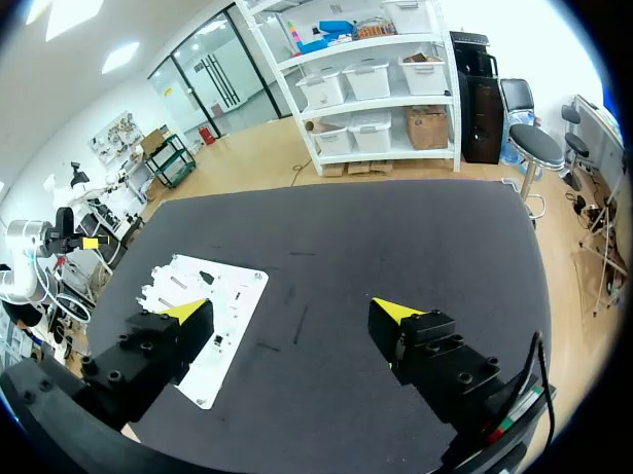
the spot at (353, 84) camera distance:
106.4 cm
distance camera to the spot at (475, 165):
118.2 cm
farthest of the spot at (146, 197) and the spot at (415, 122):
the spot at (146, 197)
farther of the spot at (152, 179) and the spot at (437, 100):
the spot at (152, 179)
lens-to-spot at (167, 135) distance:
260.2 cm
